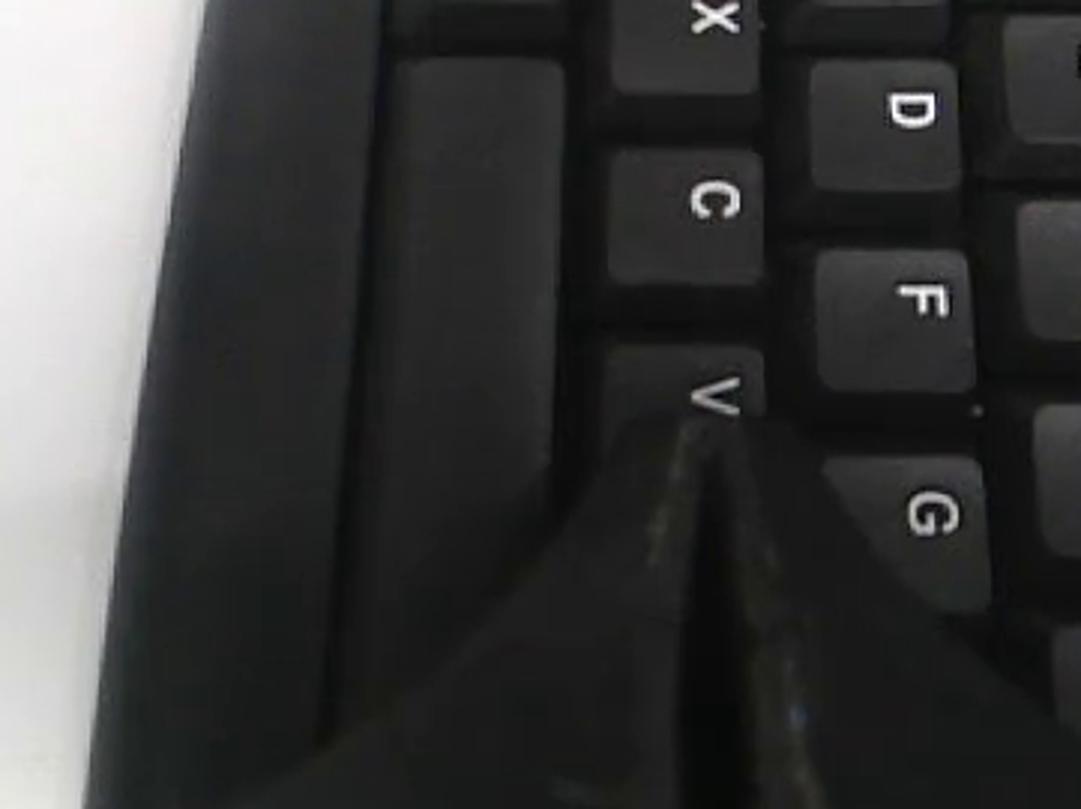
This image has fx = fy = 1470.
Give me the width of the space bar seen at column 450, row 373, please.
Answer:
About 17 mm.
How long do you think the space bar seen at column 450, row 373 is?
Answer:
About 52 mm.
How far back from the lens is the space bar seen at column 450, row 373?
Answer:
About 131 mm.
